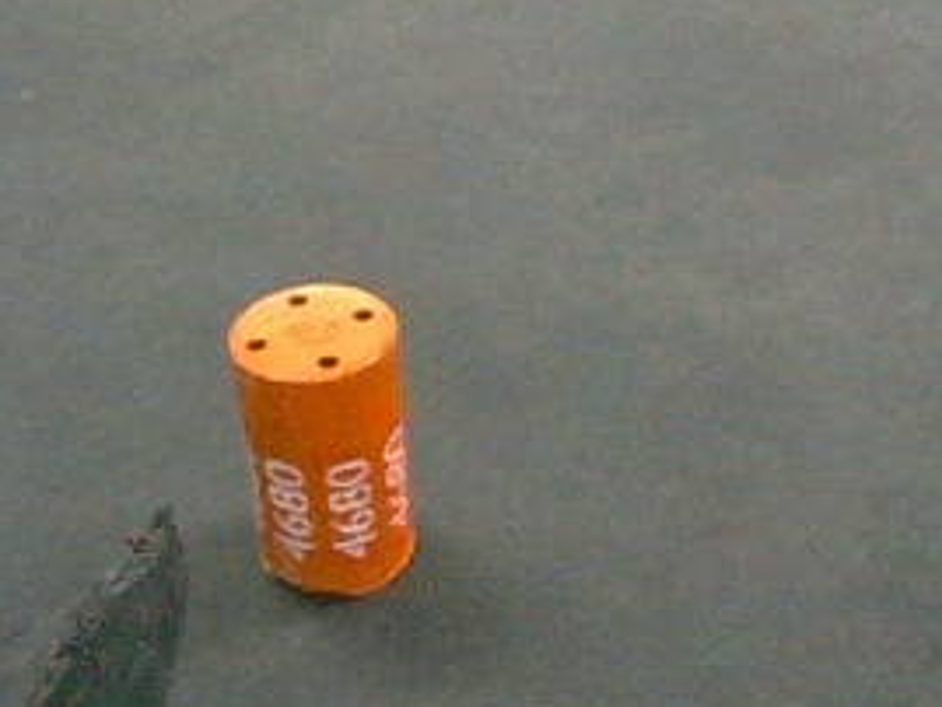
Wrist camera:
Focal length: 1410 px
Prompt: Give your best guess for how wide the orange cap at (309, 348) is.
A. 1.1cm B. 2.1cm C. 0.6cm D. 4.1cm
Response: D

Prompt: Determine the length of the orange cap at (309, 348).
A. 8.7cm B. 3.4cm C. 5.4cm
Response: A

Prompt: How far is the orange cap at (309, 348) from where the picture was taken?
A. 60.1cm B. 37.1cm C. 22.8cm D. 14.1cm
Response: B

